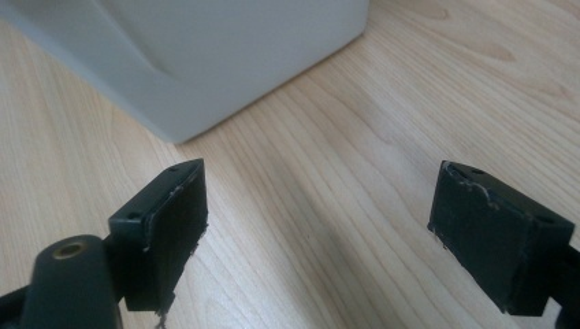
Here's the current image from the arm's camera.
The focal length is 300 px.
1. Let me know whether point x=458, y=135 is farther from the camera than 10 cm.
Yes.
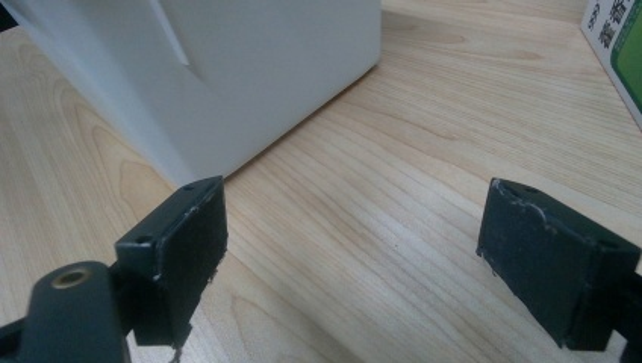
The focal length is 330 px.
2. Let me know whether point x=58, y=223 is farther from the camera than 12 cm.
Yes.
